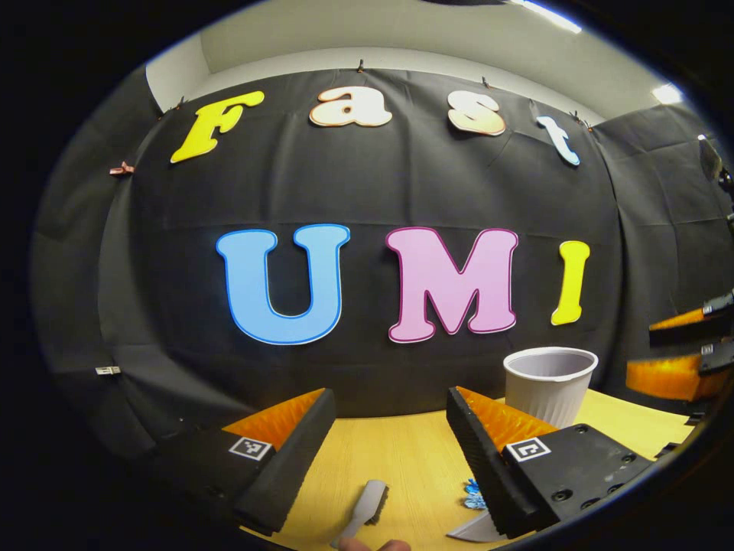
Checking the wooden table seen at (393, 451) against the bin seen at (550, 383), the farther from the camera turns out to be the wooden table.
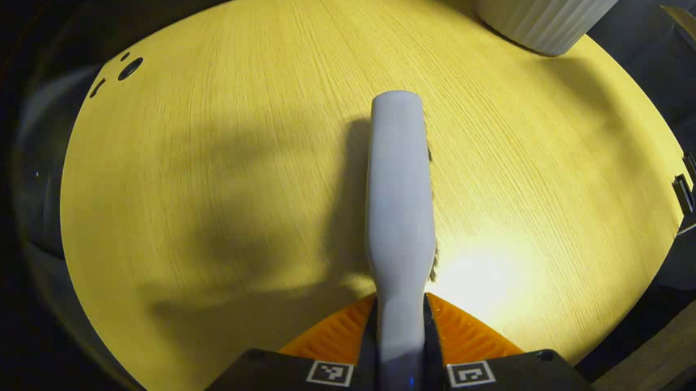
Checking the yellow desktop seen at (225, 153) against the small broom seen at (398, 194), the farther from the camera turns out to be the yellow desktop.
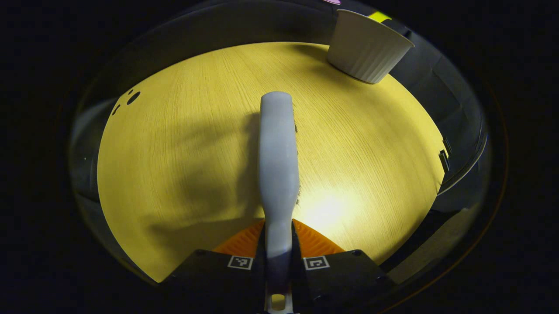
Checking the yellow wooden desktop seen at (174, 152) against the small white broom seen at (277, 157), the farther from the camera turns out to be the yellow wooden desktop.
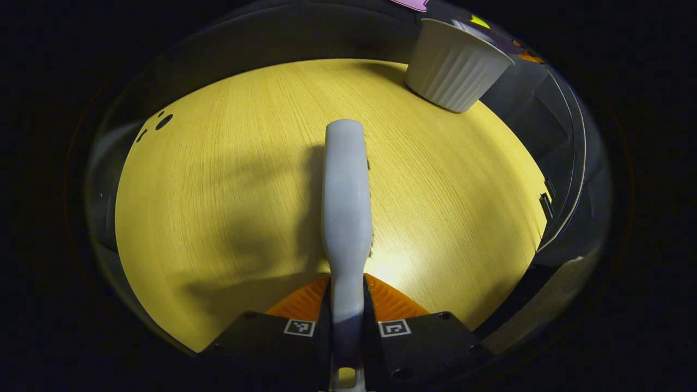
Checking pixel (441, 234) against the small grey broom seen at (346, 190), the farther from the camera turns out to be pixel (441, 234).
